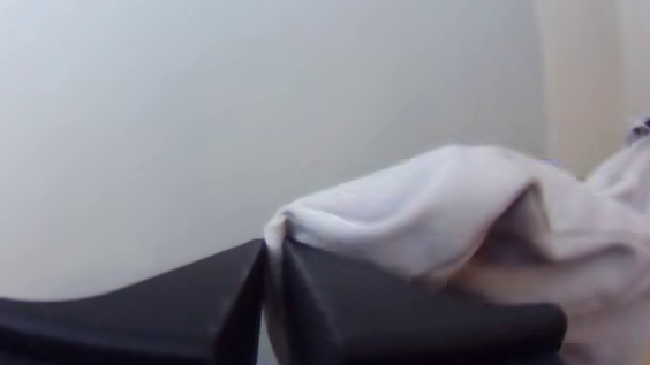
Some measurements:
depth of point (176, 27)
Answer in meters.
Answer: 0.499 m
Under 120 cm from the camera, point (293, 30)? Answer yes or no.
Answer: Yes
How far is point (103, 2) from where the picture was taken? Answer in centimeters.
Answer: 43.7 cm
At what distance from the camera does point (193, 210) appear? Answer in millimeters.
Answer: 572 mm
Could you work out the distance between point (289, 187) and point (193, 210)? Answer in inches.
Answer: 6.4 in
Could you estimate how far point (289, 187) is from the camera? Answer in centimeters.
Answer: 65.0 cm
